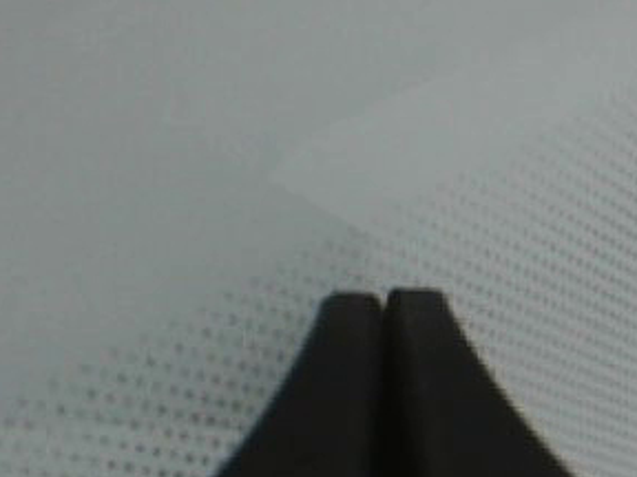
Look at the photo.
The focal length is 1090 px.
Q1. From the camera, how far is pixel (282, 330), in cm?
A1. 12.6

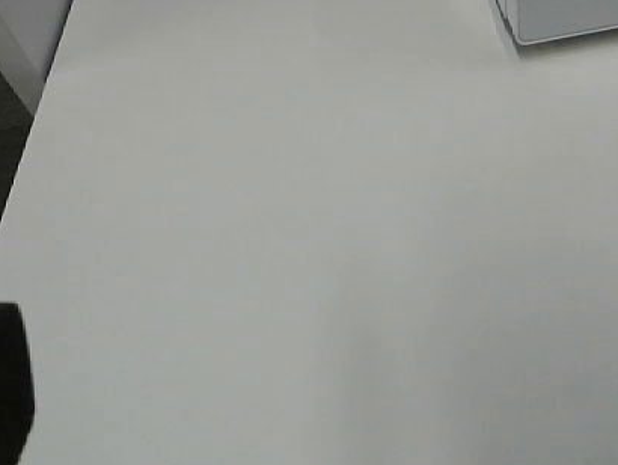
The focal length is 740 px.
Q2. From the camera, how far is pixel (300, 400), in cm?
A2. 40.9

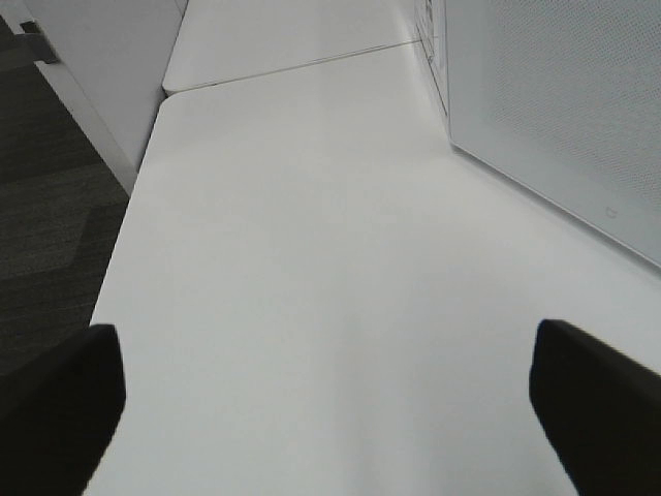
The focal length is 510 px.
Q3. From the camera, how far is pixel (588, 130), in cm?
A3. 37.2

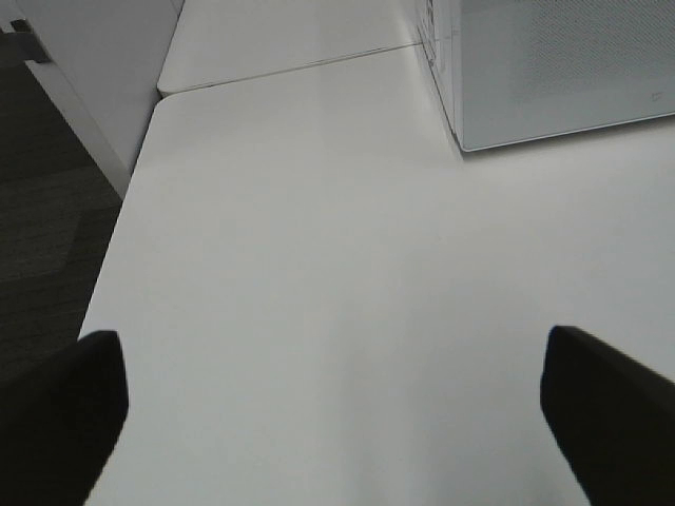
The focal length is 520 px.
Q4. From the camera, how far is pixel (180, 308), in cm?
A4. 48.5

